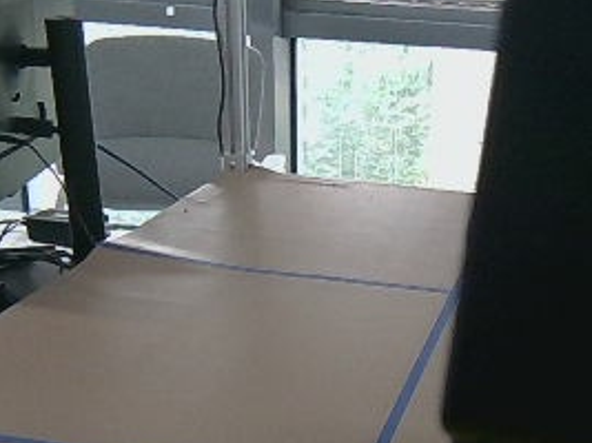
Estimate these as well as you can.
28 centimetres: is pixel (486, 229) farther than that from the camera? no
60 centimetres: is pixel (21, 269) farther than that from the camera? yes
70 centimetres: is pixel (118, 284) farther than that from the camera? yes
